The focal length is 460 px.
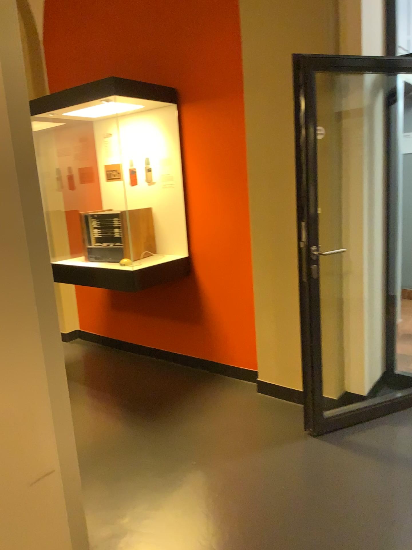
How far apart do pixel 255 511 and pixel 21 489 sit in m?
1.33

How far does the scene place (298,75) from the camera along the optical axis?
2.27 m

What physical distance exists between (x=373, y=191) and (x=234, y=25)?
1.34m

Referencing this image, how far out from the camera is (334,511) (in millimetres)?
1976

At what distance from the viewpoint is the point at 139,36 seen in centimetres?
336

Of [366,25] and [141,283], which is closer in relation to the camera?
[366,25]

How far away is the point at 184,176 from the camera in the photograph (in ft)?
10.9

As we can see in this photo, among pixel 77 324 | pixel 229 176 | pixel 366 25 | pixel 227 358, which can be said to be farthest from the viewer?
pixel 77 324

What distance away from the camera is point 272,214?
2.82 m

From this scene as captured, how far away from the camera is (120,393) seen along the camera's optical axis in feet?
10.6

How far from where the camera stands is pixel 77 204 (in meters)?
4.16

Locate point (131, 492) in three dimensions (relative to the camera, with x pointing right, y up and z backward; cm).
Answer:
(-35, -106, -218)

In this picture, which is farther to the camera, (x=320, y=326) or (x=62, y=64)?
(x=62, y=64)

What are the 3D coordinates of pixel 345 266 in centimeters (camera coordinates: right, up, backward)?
(84, 2, -272)

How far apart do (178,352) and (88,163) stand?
1.81m

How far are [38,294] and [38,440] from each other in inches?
13.0

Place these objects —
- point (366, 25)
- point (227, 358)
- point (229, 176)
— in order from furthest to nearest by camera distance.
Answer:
point (227, 358), point (229, 176), point (366, 25)

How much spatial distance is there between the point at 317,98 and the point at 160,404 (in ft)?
6.95

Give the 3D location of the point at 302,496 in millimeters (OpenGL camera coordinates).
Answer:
(446, -1040, -2086)

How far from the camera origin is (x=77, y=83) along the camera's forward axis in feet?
12.5

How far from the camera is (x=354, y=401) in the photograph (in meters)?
2.72

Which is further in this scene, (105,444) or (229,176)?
(229,176)

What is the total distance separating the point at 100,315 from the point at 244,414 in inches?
76.0
